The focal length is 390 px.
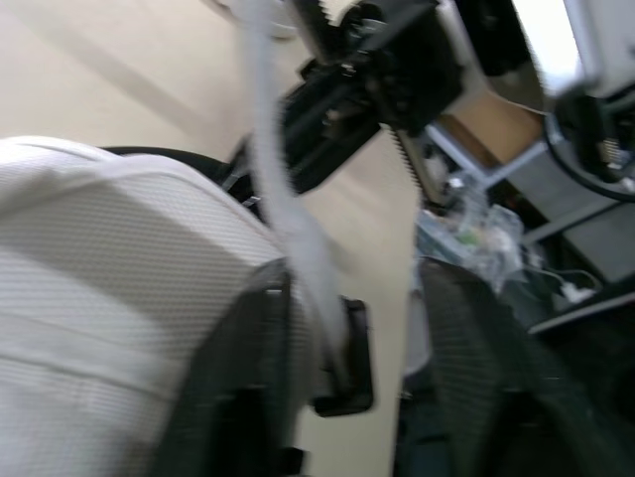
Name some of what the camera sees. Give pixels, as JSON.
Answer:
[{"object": "white strap", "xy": [288, 198]}]

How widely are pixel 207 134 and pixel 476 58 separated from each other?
11.4 cm

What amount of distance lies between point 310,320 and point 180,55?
0.521 feet

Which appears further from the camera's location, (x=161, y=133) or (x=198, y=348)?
(x=161, y=133)

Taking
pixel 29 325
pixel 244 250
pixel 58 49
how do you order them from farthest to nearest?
1. pixel 58 49
2. pixel 244 250
3. pixel 29 325

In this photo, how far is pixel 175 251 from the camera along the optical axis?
90mm

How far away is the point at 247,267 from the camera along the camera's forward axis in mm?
100

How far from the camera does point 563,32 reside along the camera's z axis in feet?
0.296

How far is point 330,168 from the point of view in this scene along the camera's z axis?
0.460 ft

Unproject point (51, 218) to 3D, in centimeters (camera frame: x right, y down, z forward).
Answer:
(-5.2, -0.4, 7.5)

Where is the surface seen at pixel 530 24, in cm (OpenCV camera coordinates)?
(5.0, -5.1, 9.2)

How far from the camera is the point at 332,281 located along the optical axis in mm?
98

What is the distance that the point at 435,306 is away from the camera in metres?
0.087

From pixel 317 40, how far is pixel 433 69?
0.050 m

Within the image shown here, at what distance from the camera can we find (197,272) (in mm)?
91

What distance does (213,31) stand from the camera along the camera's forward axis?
0.211 meters

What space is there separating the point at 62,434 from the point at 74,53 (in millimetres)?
150
